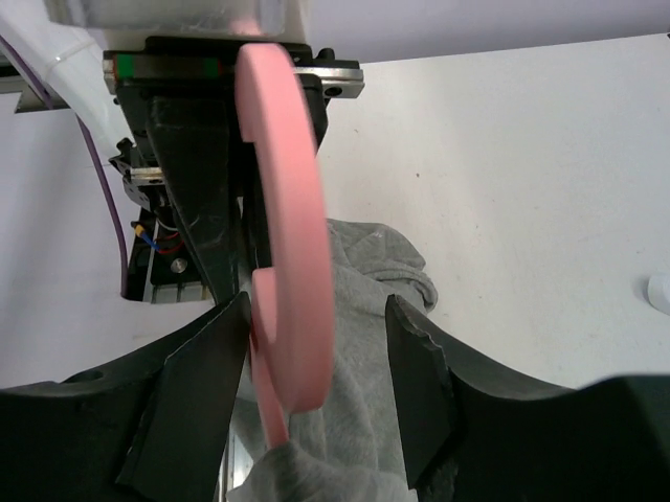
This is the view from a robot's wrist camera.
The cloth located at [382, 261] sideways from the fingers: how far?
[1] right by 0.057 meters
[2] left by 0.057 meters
1
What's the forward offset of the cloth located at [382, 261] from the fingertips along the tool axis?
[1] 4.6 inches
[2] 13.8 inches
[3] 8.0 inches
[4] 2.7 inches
3
